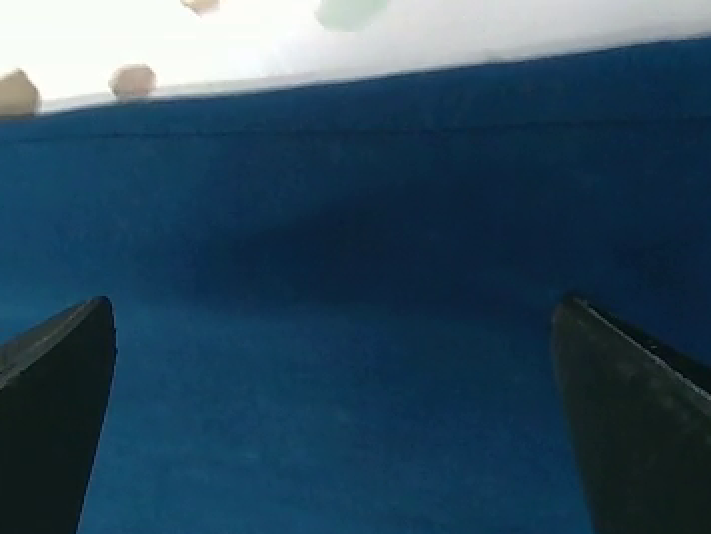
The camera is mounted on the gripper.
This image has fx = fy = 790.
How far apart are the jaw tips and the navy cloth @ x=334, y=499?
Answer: around 52 mm
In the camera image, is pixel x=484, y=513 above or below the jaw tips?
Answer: below
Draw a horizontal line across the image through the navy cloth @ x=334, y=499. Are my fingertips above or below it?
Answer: above
